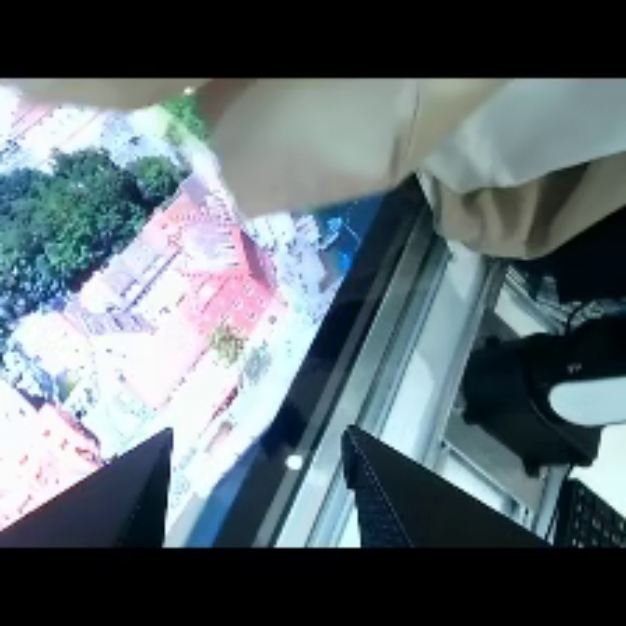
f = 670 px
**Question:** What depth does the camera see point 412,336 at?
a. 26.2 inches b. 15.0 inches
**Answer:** a.

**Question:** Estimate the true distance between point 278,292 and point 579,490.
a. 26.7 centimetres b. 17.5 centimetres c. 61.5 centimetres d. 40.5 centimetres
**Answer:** d.

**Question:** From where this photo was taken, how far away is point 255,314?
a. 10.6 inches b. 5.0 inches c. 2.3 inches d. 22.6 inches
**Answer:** d.

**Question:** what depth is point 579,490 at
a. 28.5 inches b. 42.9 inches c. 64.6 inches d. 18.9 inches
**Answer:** a.

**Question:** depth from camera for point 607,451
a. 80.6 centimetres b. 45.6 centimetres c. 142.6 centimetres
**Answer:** a.

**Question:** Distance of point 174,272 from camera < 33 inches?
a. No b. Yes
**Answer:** b.

